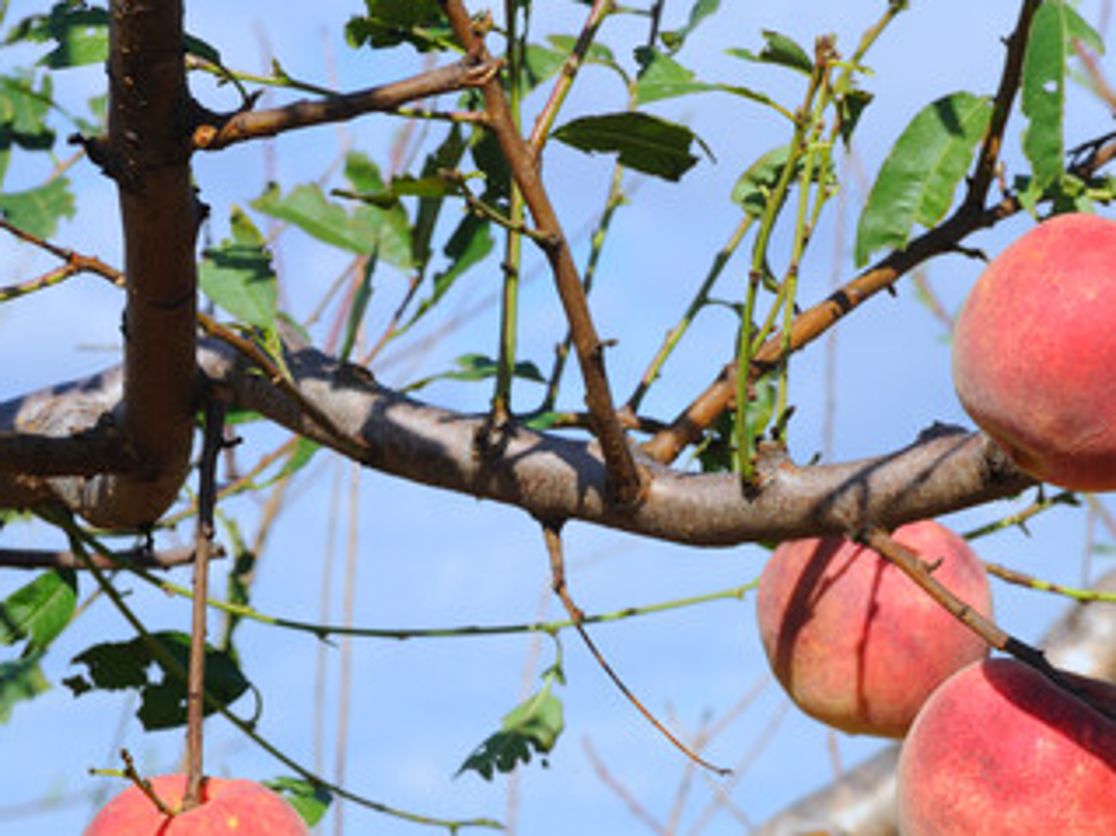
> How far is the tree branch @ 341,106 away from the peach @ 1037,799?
About 28.0 cm.
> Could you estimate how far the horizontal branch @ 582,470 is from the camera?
Around 91.8 cm.
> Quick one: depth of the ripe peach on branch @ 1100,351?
Looks like 83.8 cm.
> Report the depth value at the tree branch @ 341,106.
80.5 cm.
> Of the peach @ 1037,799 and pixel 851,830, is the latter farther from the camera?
yes
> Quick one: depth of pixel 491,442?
I'd say 93.4 cm.
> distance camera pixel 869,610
Around 101.1 cm.
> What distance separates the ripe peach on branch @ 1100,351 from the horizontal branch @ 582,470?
approx 16.1 cm
